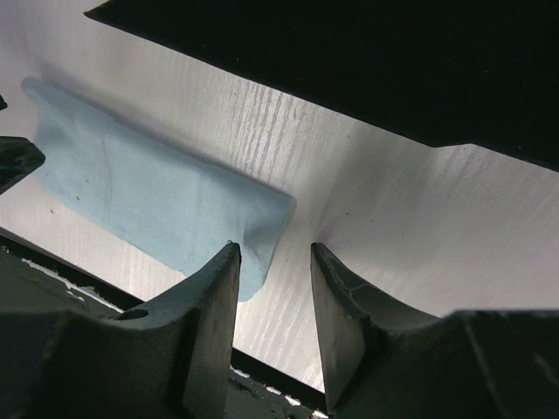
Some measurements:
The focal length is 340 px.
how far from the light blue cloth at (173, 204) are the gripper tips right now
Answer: My estimate: 2.2 inches.
